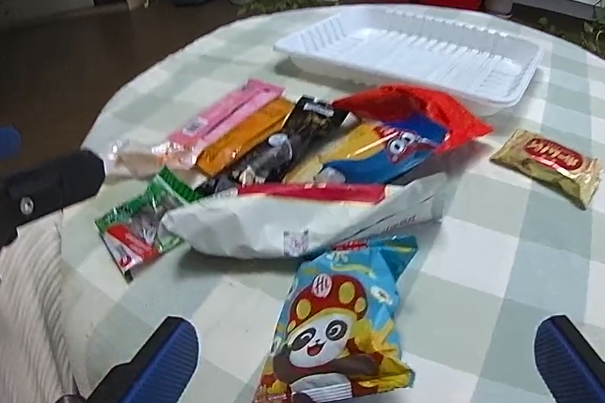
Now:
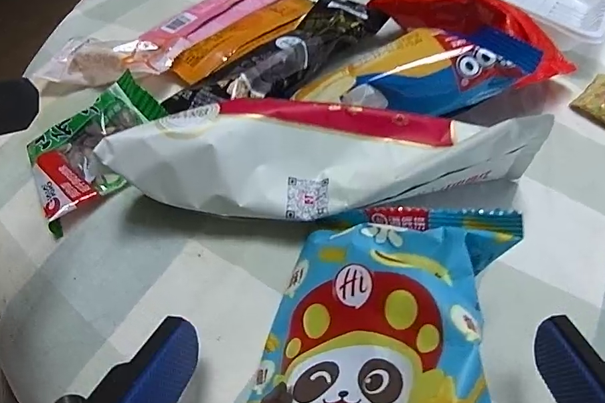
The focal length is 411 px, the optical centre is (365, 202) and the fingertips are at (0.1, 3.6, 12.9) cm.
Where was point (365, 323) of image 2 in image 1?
[329, 304]
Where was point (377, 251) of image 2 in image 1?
[334, 265]
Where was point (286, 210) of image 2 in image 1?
[284, 251]
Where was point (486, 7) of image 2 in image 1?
[414, 98]
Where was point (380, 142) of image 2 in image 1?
[339, 204]
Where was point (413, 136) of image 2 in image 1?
[360, 198]
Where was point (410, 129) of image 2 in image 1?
[358, 194]
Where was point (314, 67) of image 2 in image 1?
[297, 156]
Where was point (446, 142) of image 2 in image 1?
[381, 199]
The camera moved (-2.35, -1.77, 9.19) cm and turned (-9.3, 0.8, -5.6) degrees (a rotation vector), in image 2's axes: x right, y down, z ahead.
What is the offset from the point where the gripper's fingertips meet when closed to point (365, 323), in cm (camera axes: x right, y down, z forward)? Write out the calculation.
Same point in image 1: (329, 304)
Lens distortion: small
Corrected for the turn = (329, 304) rotated by (9.3, -0.8, 5.6) degrees = (318, 231)
Shift in y = 231 - 323 = -92 px
Pixels from centre = 231 - 202 = 29 px
Depth = (focal length * move down - pixels from centre * move ahead) / shift = (411 * (-1.77) - 29 * 9.19) / (-92) = (-727.47 - 266.51) / (-92) = -993.98 / (-92) = 10.8 cm
Right of the camera = (x - centre x) * depth / focal length = (365 - 365) * 10.8 / 411 = 0.0 cm
Down from the camera = (y - centre y) * depth / focal length = (323 - 202) * 10.8 / 411 = 3.2 cm
From the fingertips = (right, down, depth) - fingertips = (0.0, 3.2, 10.8) - (0.1, 3.6, 12.9) = (-0.1, -0.4, -2.1) cm
Between the fingers? yes
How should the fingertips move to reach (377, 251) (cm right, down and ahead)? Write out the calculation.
Same point in image 1: (334, 265)
Lens distortion: small
Corrected for the turn = (334, 265) rotated by (9.3, -0.8, 5.6) degrees = (326, 194)
Shift in y = 194 - 251 = -57 px
Pixels from centre = 194 - 202 = -8 px
Depth = (focal length * move down - pixels from centre * move ahead) / shift = (411 * (-1.77) - (-8) * 9.19) / (-57) = (-727.47 - (-73.52)) / (-57) = -653.95 / (-57) = 11.5 cm
Right of the camera = (x - centre x) * depth / focal length = (377 - 365) * 11.5 / 411 = 0.3 cm
Down from the camera = (y - centre y) * depth / focal length = (251 - 202) * 11.5 / 411 = 1.4 cm
From the fingertips = (right, down, depth) - fingertips = (0.3, 1.4, 11.5) - (0.1, 3.6, 12.9) = (0.2, -2.2, -1.4) cm
Between the fingers? no
